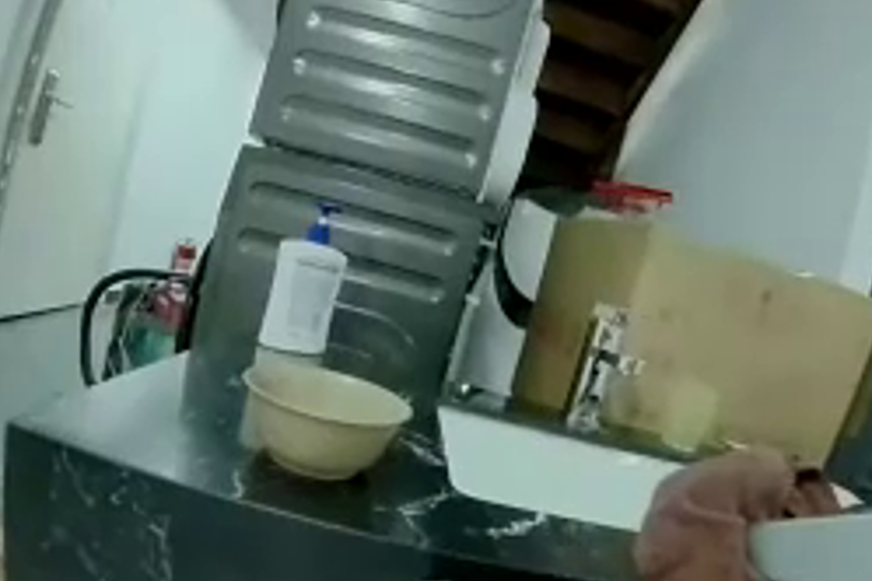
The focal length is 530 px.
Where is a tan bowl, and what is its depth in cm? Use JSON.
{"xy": [320, 421], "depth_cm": 31.3}
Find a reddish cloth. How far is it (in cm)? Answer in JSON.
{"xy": [695, 547], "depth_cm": 19.8}
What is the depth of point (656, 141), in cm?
229.2
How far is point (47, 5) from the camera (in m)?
1.727
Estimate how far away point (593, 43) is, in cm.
203.6
